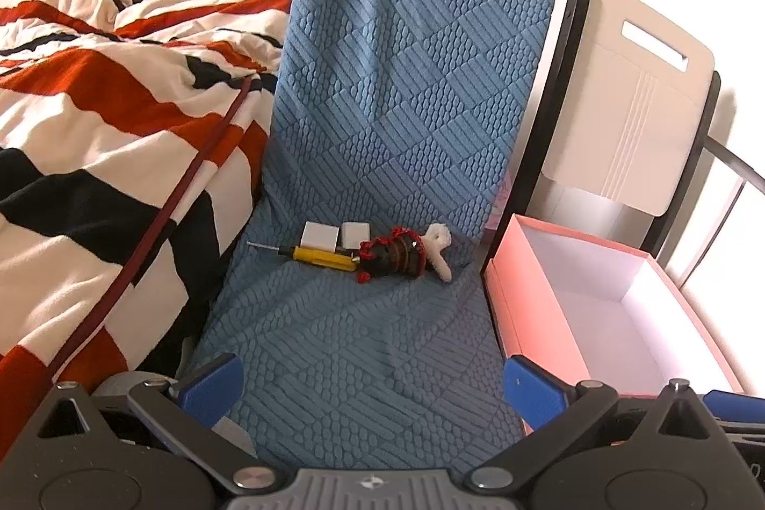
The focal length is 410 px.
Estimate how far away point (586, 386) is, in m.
0.095
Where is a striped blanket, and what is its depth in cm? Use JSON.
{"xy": [84, 100], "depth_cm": 37.4}
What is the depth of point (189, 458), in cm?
6.4
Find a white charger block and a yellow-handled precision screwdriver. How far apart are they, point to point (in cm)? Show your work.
White charger block: at (319, 236), depth ≈ 59.4 cm
Yellow-handled precision screwdriver: at (331, 260), depth ≈ 57.0 cm
Difference across the image ≈ 4.2 cm
Depth difference = 59.4 - 57.0 = 2.4 cm
Total distance = sqrt(difference across the image^2 + depth difference^2) = sqrt(4.2^2 + 2.4^2) = 4.8 cm
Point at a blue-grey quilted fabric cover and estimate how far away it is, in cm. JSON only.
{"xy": [415, 39], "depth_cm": 48.9}
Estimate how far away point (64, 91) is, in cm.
36.2
